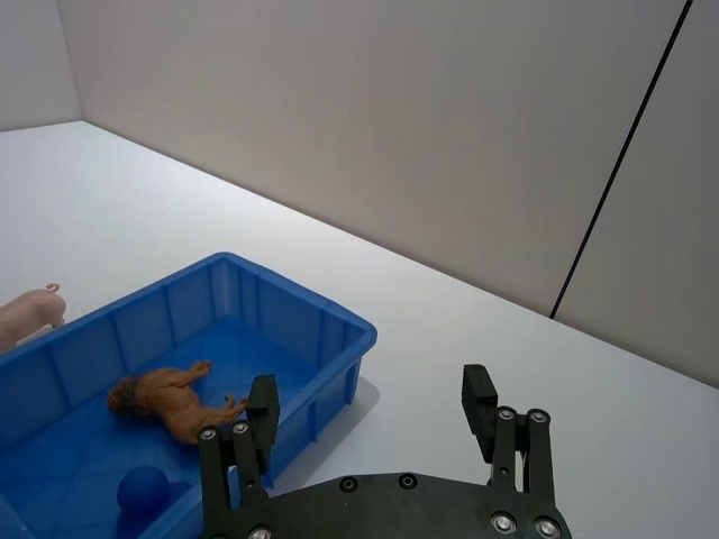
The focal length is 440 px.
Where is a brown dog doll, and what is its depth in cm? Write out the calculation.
Position in the image: (161, 392)
Endpoints: (171, 368), (184, 443)
Span in the image = √((184 − 171)² + (443 − 368)²) = 76 px
True span ≈ 5.7 cm
Depth = focal length × true span ÷ span in the image = 440 × 5.7 ÷ 76 = 33.0 cm
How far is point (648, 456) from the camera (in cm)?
35.5
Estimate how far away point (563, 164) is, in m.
0.43
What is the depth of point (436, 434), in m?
0.36
